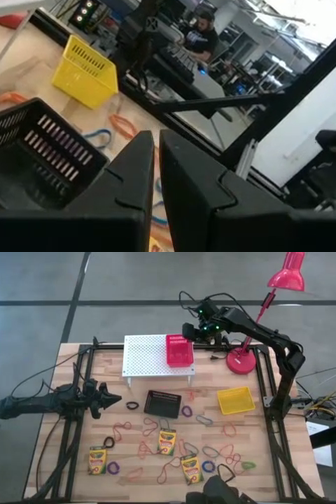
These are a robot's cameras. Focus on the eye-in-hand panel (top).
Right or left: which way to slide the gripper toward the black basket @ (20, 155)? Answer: left
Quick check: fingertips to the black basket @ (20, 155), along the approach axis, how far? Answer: ~20.7 centimetres
